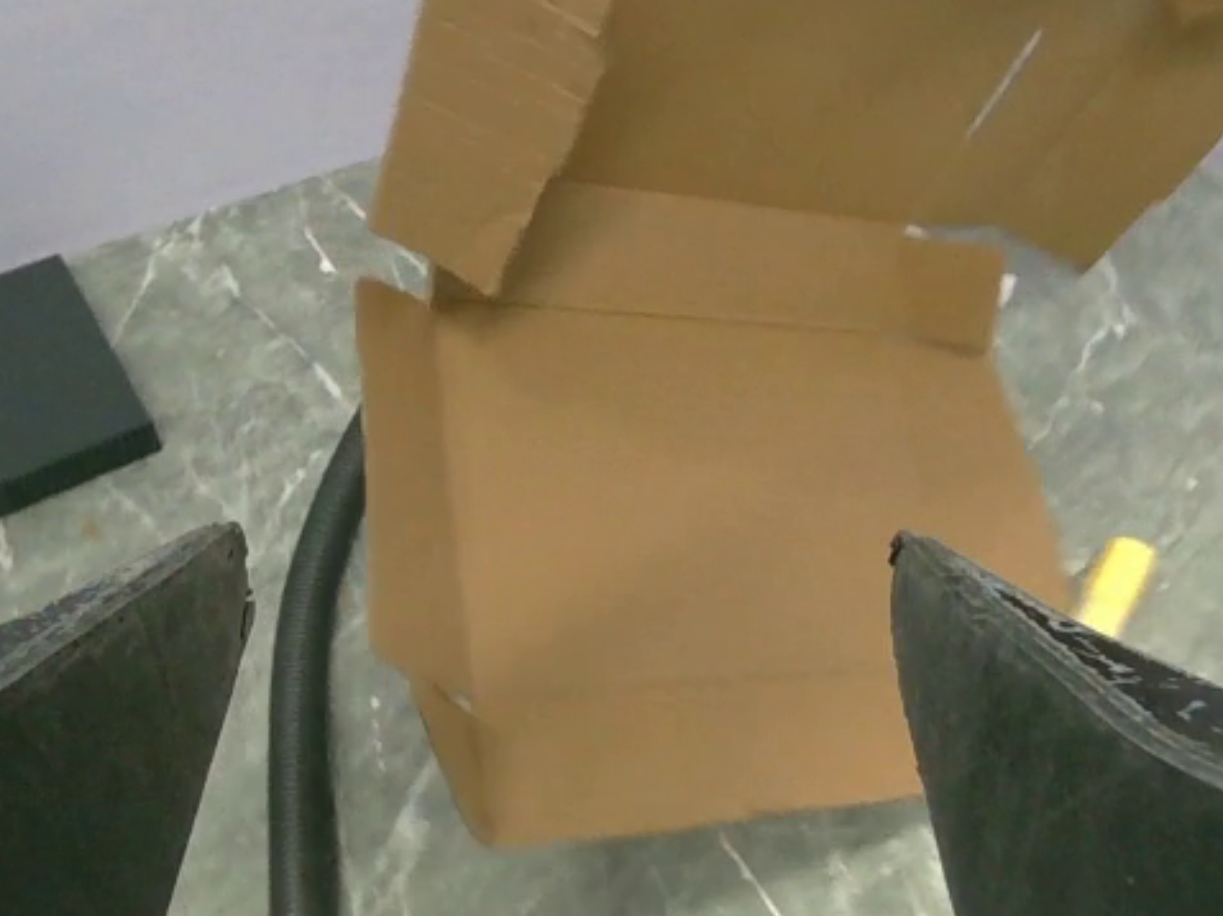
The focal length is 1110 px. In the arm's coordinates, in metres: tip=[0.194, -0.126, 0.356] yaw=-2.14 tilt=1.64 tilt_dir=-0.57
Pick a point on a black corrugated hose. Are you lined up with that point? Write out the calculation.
Black corrugated hose: at (300, 779)
Where the gripper would land, going straight down: below the image
Gap right in the image ≈ -0.102 m
Gap up in the image ≈ 0.115 m
Image right, in the arm's axes = (cos(yaw), sin(yaw)) = (cos(-2.14), sin(-2.14)) = (-0.539, -0.842)
Image up, in the arm's axes = (-sin(yaw), cos(yaw)) = (0.842, -0.539)
Move = gap right * image right + gap up * image up = -0.102 * (-0.539, -0.842) + 0.115 * (0.842, -0.539) = (0.152, 0.024) m
Target = tip + move = (0.194, -0.126) + (0.152, 0.024) = (0.346, -0.102) m
Distance to move = sqrt(0.152^2 + 0.024^2) = 0.154 m
Lined up (within 0.02 m)? 0.154 >= 0.02, so no
